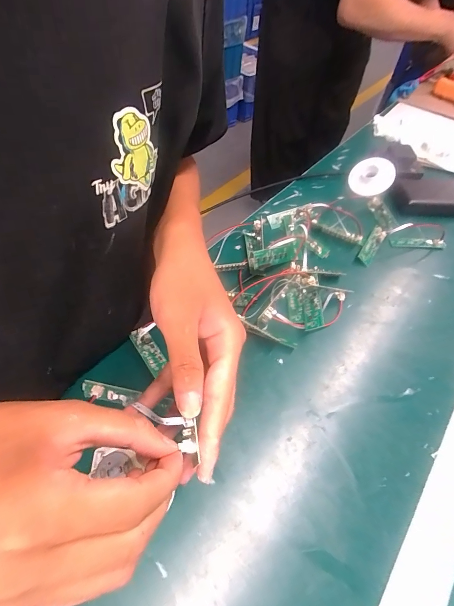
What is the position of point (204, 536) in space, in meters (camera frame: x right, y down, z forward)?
(-0.018, 0.191, 0.257)

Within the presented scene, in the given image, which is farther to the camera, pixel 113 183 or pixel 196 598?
pixel 196 598

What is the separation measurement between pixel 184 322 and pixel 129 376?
0.531 feet

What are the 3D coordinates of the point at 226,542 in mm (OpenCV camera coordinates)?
(0, 194, 255)

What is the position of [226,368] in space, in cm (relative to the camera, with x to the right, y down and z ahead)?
(0.0, 4.1, 19.5)

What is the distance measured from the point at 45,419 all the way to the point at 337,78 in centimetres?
126.8

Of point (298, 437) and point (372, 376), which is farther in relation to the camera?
point (372, 376)

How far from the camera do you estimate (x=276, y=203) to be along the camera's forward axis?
0.500 metres

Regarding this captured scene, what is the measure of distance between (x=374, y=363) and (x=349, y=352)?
1.15 inches

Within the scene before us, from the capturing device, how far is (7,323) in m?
0.205

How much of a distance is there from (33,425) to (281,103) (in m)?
1.221

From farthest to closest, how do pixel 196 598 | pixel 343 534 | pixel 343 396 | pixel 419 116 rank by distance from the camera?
pixel 419 116 > pixel 343 396 > pixel 343 534 > pixel 196 598

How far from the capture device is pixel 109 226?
0.711 ft

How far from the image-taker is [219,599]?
23.4 cm

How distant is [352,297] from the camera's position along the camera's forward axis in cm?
39.7

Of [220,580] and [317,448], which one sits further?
[317,448]

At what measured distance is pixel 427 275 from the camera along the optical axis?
42.4 cm

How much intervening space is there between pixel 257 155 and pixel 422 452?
1.134 m

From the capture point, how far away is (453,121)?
0.675 metres

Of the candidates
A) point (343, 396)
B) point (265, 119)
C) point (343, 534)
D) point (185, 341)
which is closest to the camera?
point (185, 341)

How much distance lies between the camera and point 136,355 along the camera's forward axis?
339mm

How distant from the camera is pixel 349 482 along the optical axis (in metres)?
0.284

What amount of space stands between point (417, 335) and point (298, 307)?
0.141 metres
